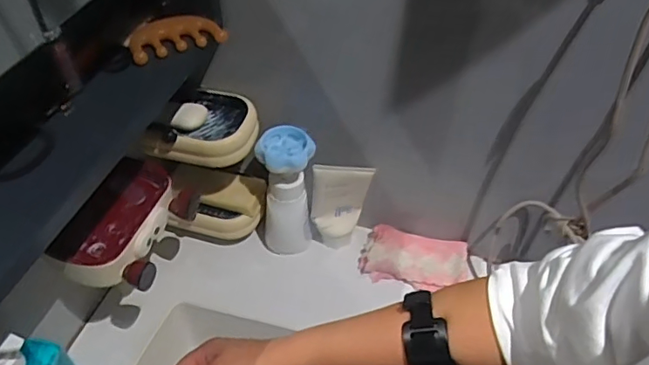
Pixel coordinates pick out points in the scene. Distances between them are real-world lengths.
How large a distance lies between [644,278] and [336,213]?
46.6 cm

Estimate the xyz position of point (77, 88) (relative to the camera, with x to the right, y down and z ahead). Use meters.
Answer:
(-0.230, -0.087, 0.489)

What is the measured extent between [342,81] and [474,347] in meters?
0.395

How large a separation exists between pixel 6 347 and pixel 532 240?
24.81 inches

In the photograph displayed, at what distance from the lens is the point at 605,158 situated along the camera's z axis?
0.516m

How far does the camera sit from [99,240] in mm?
555

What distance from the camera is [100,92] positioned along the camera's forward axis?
509mm

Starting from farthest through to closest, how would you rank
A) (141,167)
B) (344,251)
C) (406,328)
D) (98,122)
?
(344,251), (141,167), (98,122), (406,328)

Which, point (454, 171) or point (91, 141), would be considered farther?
point (454, 171)

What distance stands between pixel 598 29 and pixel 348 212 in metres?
0.382

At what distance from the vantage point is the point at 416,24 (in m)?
0.737

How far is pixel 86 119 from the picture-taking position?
50.6 cm

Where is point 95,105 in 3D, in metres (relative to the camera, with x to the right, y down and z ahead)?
(-0.222, -0.075, 0.510)

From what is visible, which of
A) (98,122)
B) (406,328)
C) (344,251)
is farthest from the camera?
(344,251)

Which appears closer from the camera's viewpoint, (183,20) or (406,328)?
(406,328)

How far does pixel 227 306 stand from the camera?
2.258ft

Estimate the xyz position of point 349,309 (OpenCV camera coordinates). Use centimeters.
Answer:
(3.3, 17.1, 70.5)

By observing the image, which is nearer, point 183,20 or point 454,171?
point 183,20

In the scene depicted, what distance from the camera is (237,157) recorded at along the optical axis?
63.6 centimetres

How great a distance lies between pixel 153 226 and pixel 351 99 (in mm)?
304

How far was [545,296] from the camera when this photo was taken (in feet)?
1.211

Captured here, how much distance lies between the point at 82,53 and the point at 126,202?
0.572ft

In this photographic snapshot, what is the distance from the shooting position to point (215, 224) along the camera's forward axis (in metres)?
0.730
